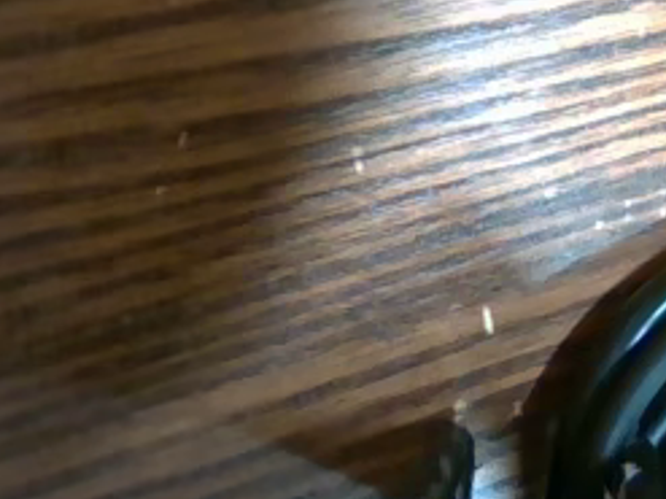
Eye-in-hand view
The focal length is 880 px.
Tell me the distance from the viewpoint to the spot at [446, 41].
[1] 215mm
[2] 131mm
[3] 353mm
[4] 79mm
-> 4
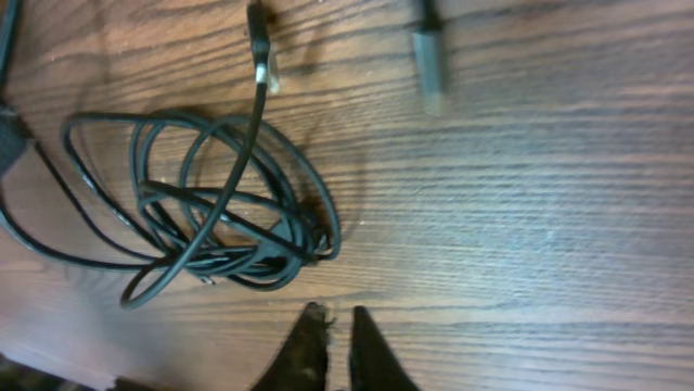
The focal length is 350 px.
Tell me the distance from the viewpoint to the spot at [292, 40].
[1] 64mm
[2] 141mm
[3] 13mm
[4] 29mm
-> 2
